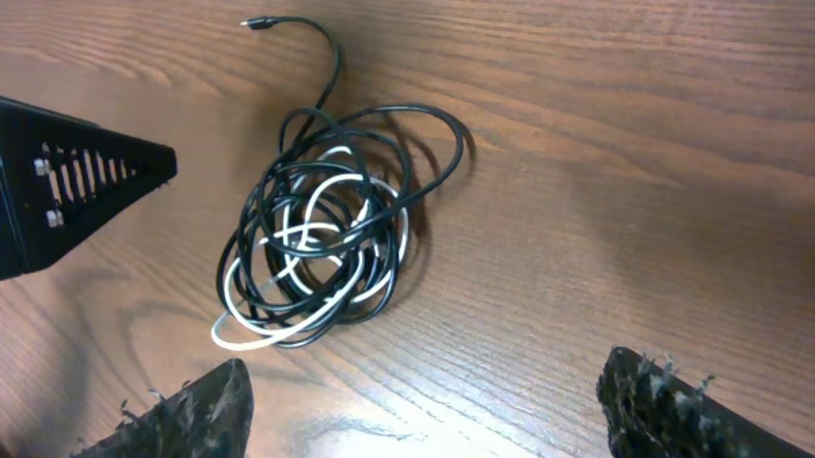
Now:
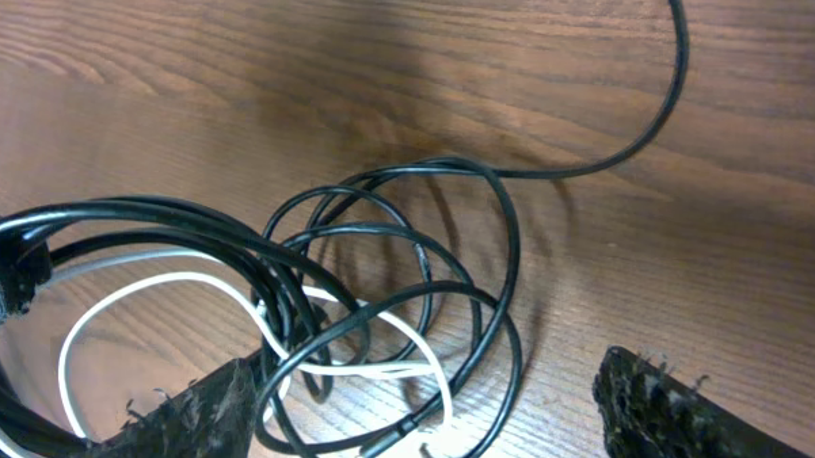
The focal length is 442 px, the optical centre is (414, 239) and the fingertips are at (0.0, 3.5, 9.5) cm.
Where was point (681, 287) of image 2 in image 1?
[693, 261]
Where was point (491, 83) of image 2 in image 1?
[527, 88]
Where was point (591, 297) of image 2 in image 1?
[614, 270]
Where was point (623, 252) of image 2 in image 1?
[642, 231]
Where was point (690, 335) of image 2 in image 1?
[701, 302]
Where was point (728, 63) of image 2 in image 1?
[736, 72]
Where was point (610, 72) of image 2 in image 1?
[633, 79]
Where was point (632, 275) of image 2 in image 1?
[650, 251]
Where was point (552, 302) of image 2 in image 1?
[579, 274]
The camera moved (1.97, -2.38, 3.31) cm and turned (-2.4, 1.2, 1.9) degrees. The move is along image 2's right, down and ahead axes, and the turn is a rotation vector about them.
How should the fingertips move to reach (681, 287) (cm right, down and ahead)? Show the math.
Same point in image 1: (693, 261)
Lens distortion: small
Without the rotation = (693, 261) rotated by (2.4, -1.2, -1.9) degrees = (680, 233)
Disparity in y = 233 - 287 = -54 px
Pixels from centre = 233 - 239 = -6 px
Depth = (focal length * move down - pixels from centre * move ahead) / disparity = (442 * (-2.38) - (-6) * 3.31) / (-54) = (-1051.96 - (-19.86)) / (-54) = -1032.1 / (-54) = 19.1 cm
Right of the camera ≈ 11.7 cm
Down from the camera ≈ 2.1 cm
From the fingertips = (right, down, depth) - fingertips = (11.7, 2.1, 19.1) - (0.0, 3.5, 9.5) = (11.7, -1.4, 9.6) cm
Between the fingers? no
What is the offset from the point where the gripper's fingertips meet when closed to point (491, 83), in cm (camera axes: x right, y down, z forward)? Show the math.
Same point in image 1: (527, 88)
Lens distortion: small
Without the rotation = (527, 88) rotated by (2.4, -1.2, -1.9) degrees = (513, 64)
Disparity in x = 513 - 491 = 22 px
Pixels from centre = 513 - 414 = 99 px
Depth = (focal length * move right - pixels from centre * move ahead) / disparity = (442 * 1.97 - 99 * 3.31) / 22 = (870.74 - 327.69) / 22 = 543.05 / 22 = 24.7 cm
Right of the camera = (x - centre x) * depth / focal length = (491 - 414) * 24.7 / 442 = 4.3 cm
Down from the camera = (y - centre y) * depth / focal length = (83 - 239) * 24.7 / 442 = -8.7 cm
From the fingertips = (right, down, depth) - fingertips = (4.3, -8.7, 24.7) - (0.0, 3.5, 9.5) = (4.3, -12.2, 15.2) cm
Between the fingers? no
